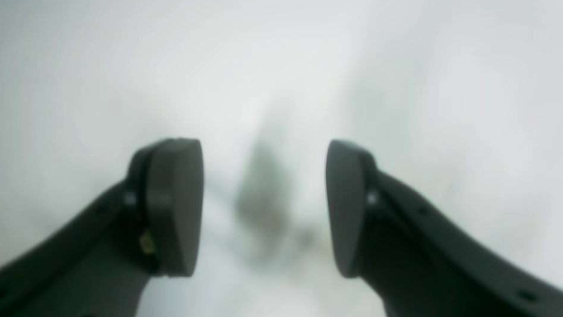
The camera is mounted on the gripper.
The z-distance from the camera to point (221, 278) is 202 millimeters.
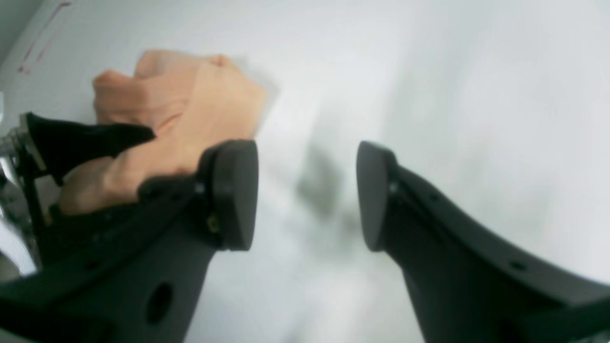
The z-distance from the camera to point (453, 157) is 189 millimeters.
